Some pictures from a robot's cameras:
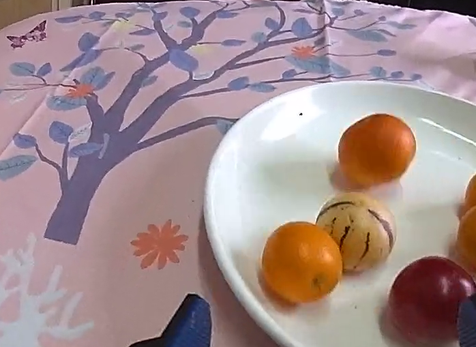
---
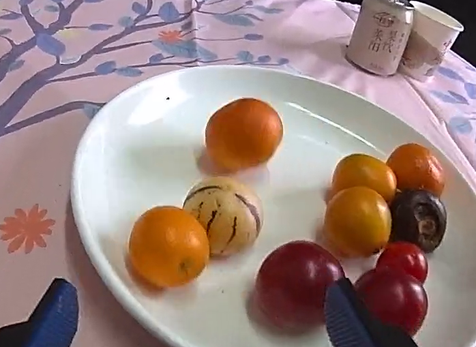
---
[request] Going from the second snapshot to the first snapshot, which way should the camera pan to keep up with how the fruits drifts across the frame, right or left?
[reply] Right
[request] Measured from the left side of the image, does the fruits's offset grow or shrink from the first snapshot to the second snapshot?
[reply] Shrink
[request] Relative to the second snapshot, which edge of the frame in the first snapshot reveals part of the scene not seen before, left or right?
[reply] Left
